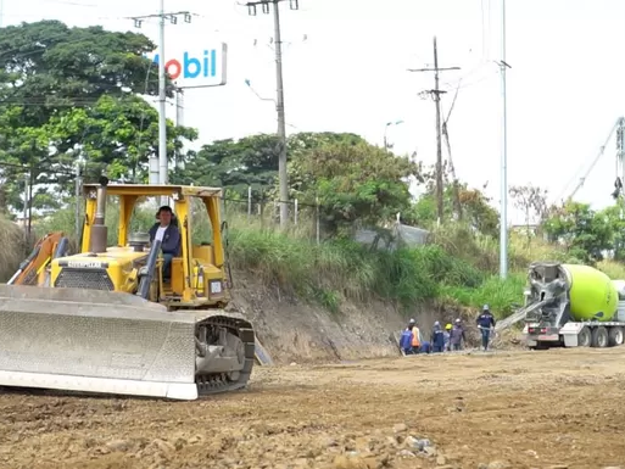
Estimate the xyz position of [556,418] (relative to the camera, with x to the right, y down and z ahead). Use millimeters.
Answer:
(2490, 1881, 11801)

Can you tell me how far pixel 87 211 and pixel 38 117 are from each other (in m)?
31.1

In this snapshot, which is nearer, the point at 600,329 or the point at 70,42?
the point at 600,329

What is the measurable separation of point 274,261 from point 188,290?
17.6 meters

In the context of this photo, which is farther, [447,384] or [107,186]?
[447,384]

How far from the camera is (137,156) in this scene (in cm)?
4207

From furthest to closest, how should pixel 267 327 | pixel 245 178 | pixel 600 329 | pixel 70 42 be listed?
pixel 245 178
pixel 70 42
pixel 600 329
pixel 267 327

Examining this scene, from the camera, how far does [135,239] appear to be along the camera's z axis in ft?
45.4

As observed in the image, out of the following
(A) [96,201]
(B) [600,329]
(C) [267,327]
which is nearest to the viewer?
(A) [96,201]

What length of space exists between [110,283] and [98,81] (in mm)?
33488

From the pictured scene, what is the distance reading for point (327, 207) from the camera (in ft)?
119

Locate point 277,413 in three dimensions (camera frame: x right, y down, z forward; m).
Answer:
(-0.36, 1.81, 11.60)

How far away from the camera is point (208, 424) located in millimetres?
10483

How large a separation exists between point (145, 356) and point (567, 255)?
52.2 m

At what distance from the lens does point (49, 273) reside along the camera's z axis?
1367 centimetres

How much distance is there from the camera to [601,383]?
58.2ft

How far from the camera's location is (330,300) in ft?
111

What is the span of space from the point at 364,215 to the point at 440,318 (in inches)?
223

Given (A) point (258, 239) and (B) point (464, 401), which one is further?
(A) point (258, 239)

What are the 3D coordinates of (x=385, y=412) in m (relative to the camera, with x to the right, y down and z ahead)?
(0.76, 1.86, 12.05)

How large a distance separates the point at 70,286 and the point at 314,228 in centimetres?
2338

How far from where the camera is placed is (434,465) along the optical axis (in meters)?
8.61

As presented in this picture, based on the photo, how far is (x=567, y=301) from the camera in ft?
122
